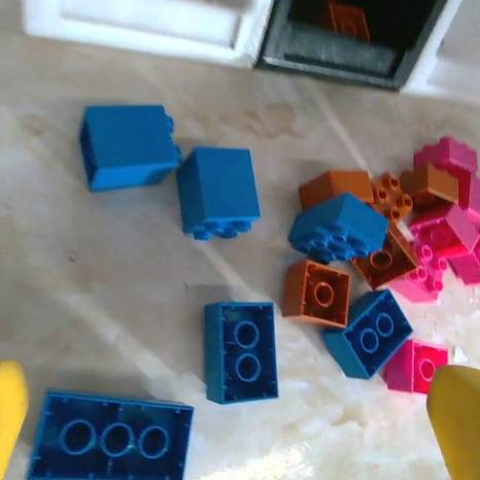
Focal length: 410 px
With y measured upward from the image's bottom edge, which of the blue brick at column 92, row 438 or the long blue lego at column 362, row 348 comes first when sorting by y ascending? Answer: the blue brick
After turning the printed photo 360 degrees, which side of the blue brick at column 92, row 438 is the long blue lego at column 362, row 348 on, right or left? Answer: right
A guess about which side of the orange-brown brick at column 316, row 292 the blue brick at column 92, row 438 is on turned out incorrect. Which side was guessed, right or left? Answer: right
